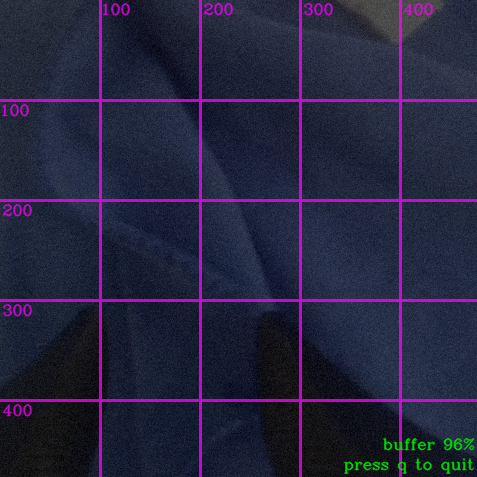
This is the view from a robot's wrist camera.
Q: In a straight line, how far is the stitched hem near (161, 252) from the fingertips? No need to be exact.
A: The stitched hem near (161, 252) is 3cm away.
